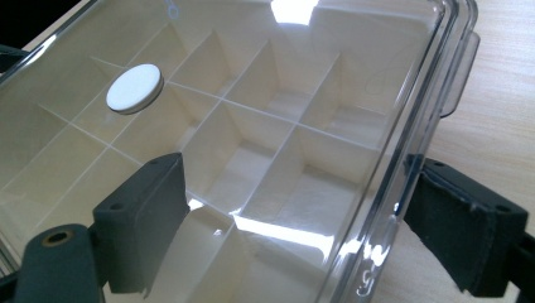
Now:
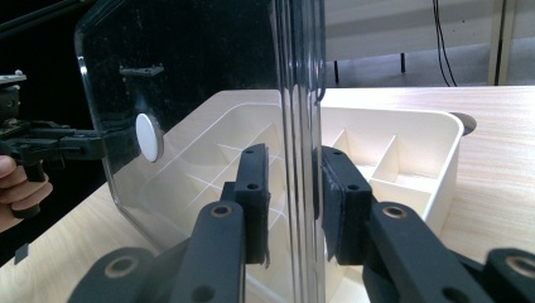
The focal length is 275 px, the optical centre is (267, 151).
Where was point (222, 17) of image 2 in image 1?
out of view
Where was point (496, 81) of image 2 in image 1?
out of view
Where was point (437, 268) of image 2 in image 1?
on the gripper
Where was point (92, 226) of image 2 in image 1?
out of view
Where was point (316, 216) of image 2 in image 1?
moved
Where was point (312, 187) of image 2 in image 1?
moved
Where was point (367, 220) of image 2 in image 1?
on the gripper
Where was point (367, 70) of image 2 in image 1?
out of view
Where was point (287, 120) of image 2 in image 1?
moved
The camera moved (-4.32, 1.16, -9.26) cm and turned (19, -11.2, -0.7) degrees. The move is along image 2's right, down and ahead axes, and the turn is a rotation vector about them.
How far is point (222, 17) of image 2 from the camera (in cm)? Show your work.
Same point in image 1: out of view, so can't triangulate
Depth ≈ 13.5 cm
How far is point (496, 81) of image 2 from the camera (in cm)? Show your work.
Same point in image 1: out of view, so can't triangulate
Depth ≈ 123.9 cm
